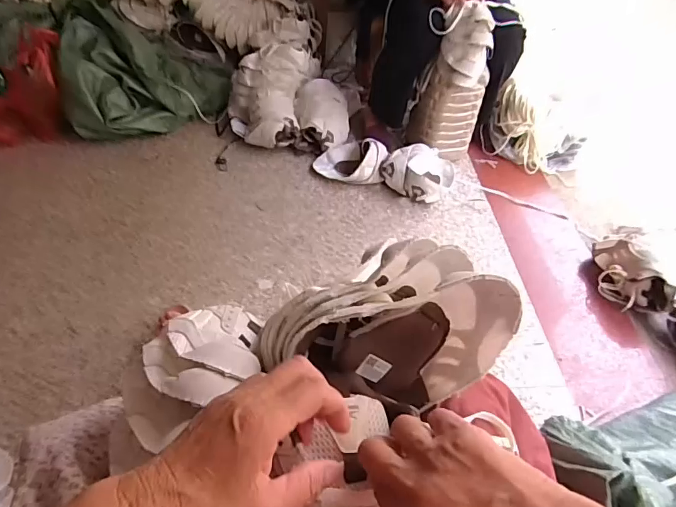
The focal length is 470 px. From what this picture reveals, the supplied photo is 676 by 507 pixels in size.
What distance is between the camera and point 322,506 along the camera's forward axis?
0.305 meters

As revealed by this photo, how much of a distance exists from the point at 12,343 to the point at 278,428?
0.923m

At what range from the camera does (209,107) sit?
162.1 cm

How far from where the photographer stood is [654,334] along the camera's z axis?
108.4cm

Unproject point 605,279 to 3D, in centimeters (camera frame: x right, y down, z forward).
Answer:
(65.9, 6.4, 114.6)

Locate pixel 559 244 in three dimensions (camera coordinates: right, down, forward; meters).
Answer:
(0.608, -0.025, 1.280)

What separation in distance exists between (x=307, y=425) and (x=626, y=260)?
1.060 m

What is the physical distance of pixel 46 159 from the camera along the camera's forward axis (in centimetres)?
140.0

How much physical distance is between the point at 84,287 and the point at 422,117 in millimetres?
1040

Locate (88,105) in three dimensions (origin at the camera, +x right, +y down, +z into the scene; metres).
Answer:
(-0.757, -0.450, 1.412)

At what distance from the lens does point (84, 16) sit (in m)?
1.585

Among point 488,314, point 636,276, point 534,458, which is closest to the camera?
point 488,314

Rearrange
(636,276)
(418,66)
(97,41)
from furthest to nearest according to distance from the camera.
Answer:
(97,41), (418,66), (636,276)

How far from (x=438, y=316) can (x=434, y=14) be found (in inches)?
44.35

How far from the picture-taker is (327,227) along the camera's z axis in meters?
1.255

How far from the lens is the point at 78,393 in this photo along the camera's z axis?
0.892 meters

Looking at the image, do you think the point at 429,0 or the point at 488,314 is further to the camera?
the point at 429,0

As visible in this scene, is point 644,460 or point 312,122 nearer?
point 644,460

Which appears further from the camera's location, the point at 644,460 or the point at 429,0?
the point at 429,0

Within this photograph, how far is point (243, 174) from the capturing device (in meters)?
1.415

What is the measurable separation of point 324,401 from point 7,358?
0.911m

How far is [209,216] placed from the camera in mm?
1270

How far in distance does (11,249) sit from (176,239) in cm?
38.3
